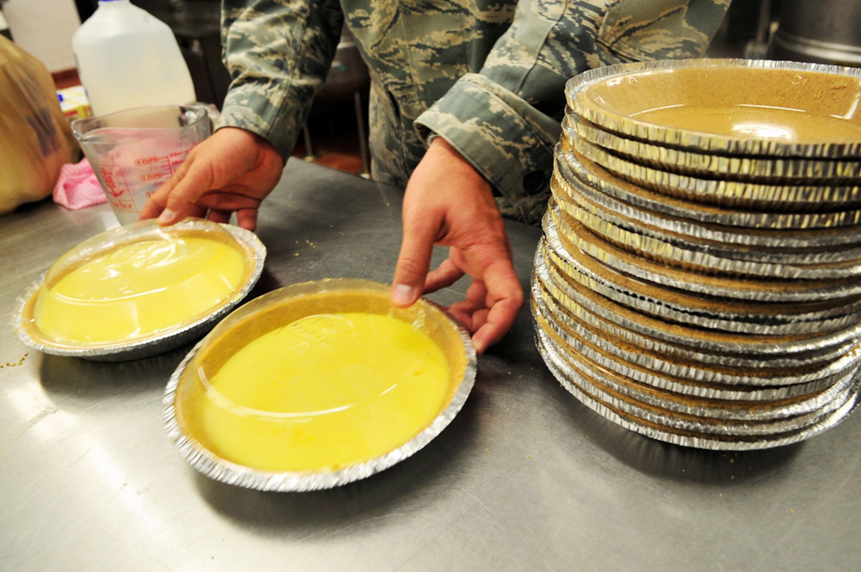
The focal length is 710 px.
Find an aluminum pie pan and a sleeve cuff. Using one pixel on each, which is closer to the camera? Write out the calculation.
Aluminum pie pan: at (688, 419), depth ~ 45.4 cm
Sleeve cuff: at (494, 133), depth ~ 61.6 cm
Compare the depths: 45.4 < 61.6
Answer: aluminum pie pan
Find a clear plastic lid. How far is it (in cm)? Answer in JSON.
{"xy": [320, 385], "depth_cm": 50.9}
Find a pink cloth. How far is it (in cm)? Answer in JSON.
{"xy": [78, 187], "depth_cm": 95.6}
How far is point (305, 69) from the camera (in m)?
0.905
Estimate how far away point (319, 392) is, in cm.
50.3
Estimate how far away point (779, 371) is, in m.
0.433
